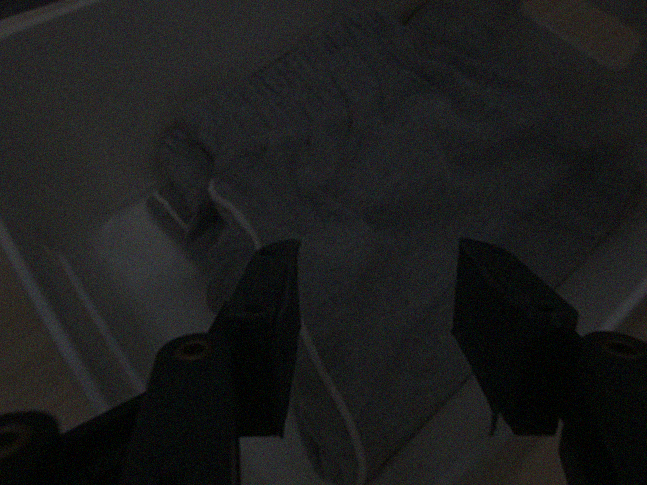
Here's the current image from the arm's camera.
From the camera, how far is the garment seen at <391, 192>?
around 20.3cm

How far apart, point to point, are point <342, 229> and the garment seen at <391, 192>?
around 3.8cm

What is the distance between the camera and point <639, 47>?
around 21.1cm

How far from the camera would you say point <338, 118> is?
around 21.5cm

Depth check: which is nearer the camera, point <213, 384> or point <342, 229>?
point <213, 384>

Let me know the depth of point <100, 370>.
around 10.7cm

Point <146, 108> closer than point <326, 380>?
no

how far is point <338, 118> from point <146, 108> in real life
around 9.2cm

